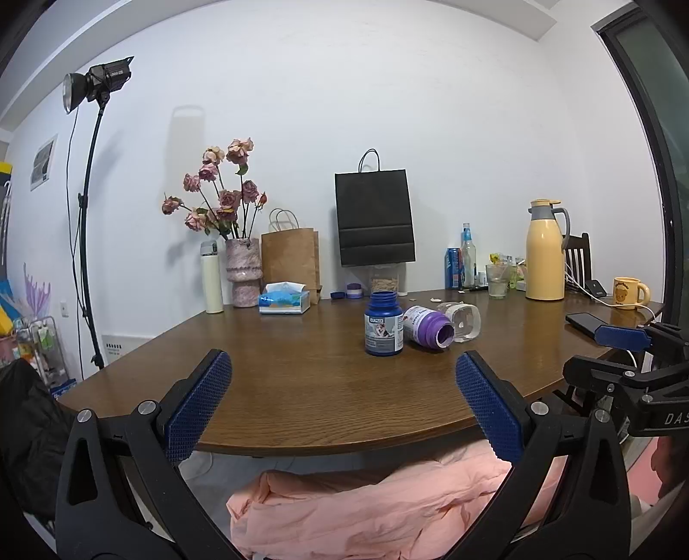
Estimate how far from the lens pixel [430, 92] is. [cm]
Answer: It's about 96 cm away.
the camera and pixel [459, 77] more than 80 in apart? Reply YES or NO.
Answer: NO
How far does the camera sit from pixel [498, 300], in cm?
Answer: About 72 cm from the camera.
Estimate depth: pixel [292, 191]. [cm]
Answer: Somewhere near 95 cm.
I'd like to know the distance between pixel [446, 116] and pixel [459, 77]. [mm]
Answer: They're about 304 mm apart.
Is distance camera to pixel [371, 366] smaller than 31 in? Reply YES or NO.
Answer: YES
